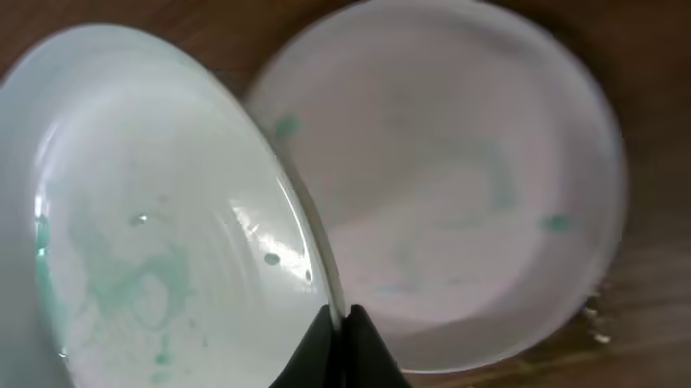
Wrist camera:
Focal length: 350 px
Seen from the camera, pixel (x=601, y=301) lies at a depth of 0.18 m.
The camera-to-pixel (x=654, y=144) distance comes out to 0.16 m.
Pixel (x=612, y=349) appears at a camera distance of 0.18 m.
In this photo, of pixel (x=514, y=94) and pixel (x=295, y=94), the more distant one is pixel (x=295, y=94).
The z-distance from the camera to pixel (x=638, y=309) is 0.17 m.
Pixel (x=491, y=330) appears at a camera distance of 0.19 m.
